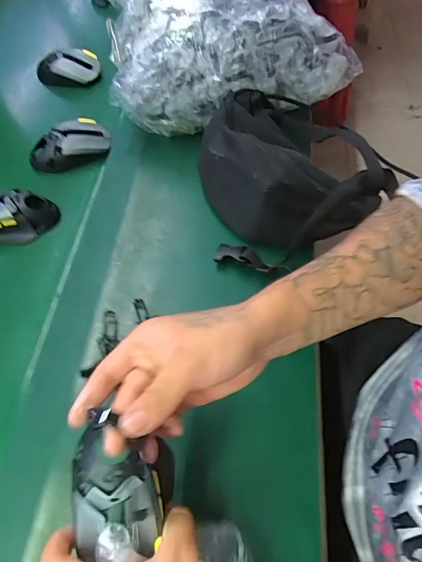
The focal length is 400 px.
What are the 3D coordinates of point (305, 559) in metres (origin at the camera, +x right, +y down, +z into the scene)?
(0.080, 0.233, 0.337)

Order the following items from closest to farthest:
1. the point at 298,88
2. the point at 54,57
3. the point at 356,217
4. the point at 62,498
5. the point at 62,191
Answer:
the point at 62,498 < the point at 356,217 < the point at 298,88 < the point at 54,57 < the point at 62,191

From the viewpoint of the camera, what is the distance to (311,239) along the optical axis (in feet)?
1.60

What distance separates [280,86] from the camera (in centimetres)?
54.7

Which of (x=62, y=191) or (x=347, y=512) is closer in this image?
(x=347, y=512)

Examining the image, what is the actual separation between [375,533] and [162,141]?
1.791ft

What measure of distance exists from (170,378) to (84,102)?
60.4cm

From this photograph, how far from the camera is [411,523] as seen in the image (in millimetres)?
308

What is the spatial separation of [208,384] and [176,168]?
1.262 ft

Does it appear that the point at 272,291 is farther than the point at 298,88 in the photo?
No

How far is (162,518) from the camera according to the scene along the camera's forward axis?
0.29 m

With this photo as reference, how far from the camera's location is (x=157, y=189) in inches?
21.88

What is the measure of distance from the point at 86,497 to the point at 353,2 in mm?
1548

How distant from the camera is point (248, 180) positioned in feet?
1.52

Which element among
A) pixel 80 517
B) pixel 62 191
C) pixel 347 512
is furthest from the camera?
pixel 62 191

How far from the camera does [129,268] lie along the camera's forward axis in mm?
481

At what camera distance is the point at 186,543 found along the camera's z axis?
0.27 meters

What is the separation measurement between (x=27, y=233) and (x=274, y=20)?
40.9cm

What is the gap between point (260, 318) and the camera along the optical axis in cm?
30.0

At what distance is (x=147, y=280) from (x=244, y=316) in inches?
7.93

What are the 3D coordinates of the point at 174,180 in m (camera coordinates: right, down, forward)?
(-0.052, -0.143, 0.570)

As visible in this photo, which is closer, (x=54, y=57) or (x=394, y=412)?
(x=394, y=412)

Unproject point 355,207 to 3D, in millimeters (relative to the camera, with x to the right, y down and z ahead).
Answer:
(167, -85, 463)
